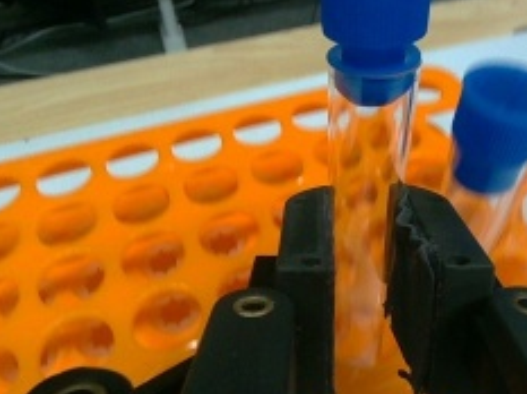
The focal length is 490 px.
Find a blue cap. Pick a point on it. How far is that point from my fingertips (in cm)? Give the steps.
Where the fingertips would meet: at (358, 246), depth ≈ 11.4 cm
Blue cap: at (512, 100), depth ≈ 7.8 cm
Forward = object depth − fingertip depth = 7.8 − 11.4 = -3.6 cm
Right of the fingertips ≈ 2.2 cm
Down from the fingertips ≈ -2.6 cm
Distance = √(forward² + right² + down²) = √((-3.6)² + 2.2² + (-2.6)²) = 5.0 cm
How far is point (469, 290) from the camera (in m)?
0.07
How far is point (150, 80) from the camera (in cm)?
32.7
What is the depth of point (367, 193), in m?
0.08
